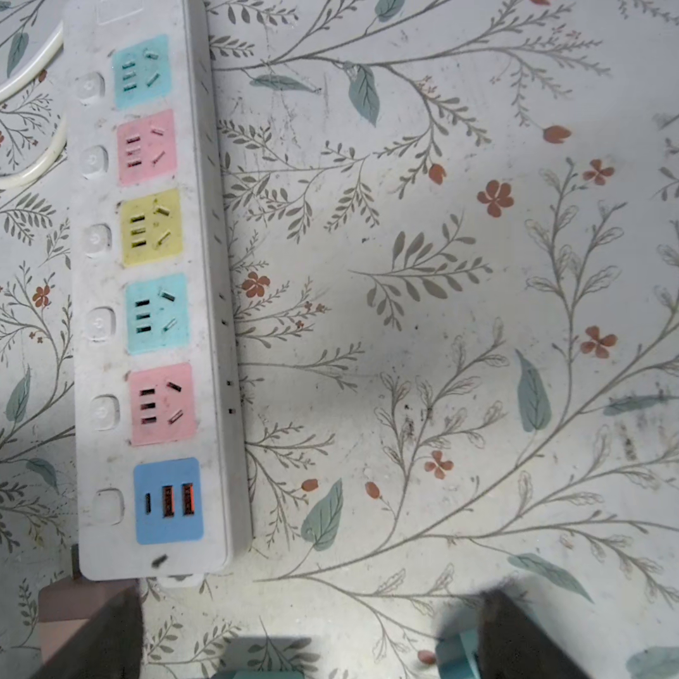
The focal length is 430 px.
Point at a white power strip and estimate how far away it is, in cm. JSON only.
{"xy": [166, 523], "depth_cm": 19.4}
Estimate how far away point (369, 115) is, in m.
0.229
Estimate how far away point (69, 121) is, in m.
0.236
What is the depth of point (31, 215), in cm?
27.1
